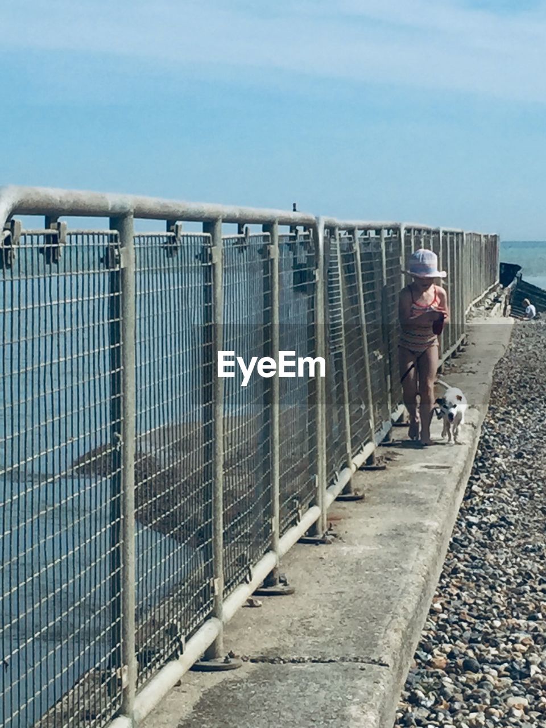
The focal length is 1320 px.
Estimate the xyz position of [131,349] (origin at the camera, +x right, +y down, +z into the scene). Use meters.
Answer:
(-0.45, -0.05, 4.22)

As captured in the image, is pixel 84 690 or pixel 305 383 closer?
pixel 84 690

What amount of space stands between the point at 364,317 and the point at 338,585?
11.9 feet

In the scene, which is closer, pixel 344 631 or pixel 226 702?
pixel 226 702

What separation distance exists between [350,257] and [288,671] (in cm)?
455

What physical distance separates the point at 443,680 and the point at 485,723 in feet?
1.94

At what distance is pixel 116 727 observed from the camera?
4.34m

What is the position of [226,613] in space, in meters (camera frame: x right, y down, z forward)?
(-0.20, 1.08, 5.70)

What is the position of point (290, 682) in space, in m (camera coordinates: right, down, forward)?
(0.07, 1.30, 5.41)

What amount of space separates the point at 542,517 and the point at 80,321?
7882 millimetres

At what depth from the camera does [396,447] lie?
11773 mm

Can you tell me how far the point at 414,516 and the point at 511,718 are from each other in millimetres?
2648

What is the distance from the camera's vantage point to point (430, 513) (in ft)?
28.8

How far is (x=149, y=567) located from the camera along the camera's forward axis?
4758 millimetres

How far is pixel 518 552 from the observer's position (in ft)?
31.8

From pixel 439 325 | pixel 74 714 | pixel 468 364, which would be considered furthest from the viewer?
pixel 468 364

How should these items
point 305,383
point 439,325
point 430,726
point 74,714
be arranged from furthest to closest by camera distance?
1. point 439,325
2. point 305,383
3. point 430,726
4. point 74,714

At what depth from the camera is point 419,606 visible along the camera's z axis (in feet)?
22.6

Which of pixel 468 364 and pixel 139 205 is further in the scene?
pixel 468 364

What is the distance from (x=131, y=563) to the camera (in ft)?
14.4

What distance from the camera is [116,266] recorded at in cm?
412

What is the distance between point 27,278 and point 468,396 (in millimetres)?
12930

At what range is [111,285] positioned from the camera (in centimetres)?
410
